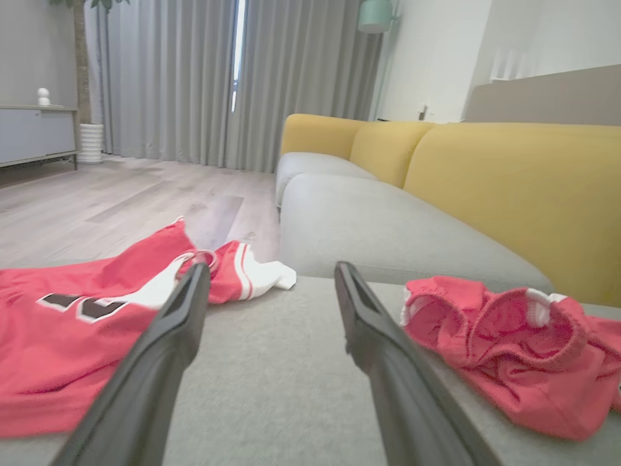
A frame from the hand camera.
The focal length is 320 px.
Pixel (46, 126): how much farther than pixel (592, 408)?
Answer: 1.77 meters.
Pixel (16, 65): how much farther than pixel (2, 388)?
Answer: 1.88 meters.
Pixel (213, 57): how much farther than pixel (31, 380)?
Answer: 3.07 meters.
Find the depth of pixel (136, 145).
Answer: 3.39 meters.
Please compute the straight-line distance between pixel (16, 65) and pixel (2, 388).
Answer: 3.04 meters.
